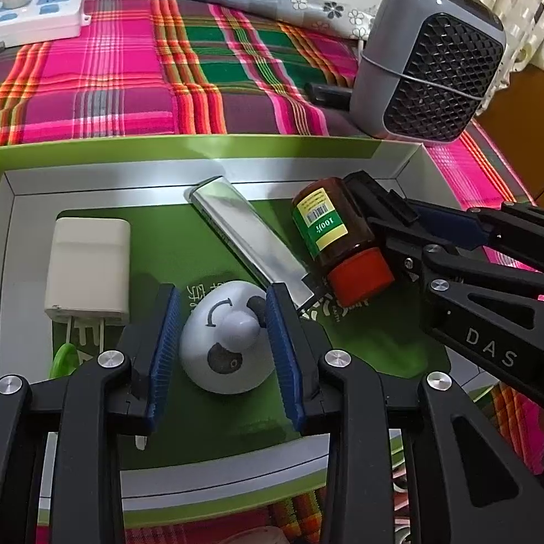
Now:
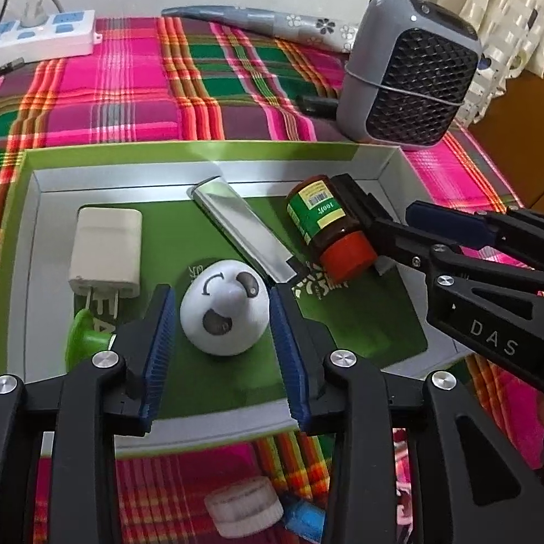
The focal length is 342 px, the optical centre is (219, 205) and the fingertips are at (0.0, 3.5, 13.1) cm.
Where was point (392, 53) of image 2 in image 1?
[417, 39]
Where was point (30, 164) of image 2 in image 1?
out of view
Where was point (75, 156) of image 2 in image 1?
[53, 153]
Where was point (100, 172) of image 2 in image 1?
[82, 172]
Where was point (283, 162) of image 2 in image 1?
[292, 159]
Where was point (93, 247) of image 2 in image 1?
[73, 267]
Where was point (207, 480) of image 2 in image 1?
[215, 532]
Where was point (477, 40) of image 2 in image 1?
[502, 30]
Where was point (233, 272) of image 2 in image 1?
[243, 296]
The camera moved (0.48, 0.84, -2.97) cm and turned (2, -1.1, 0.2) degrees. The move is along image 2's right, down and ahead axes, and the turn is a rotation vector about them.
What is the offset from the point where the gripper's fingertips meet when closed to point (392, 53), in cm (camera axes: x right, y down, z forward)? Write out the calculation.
Match in image 1: (417, 39)
Lens distortion: too large to triangulate
Depth ~ 19.9 cm
Right of the camera ~ 12.1 cm
Down from the camera ~ -10.6 cm
Offset = (right, down, depth) - fingertips = (12.1, -10.6, 19.9) - (0.0, 3.5, 13.1) = (12.1, -14.1, 6.8) cm
Is that point where the fingertips would close? no
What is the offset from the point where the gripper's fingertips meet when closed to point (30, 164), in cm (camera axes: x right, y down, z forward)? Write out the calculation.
Match in image 1: out of view, so can't triangulate
Depth ~ 16.6 cm
Right of the camera ~ -10.3 cm
Down from the camera ~ -2.2 cm
Offset = (right, down, depth) - fingertips = (-10.3, -2.2, 16.6) - (0.0, 3.5, 13.1) = (-10.3, -5.7, 3.5) cm
Is that point where the fingertips would close? no
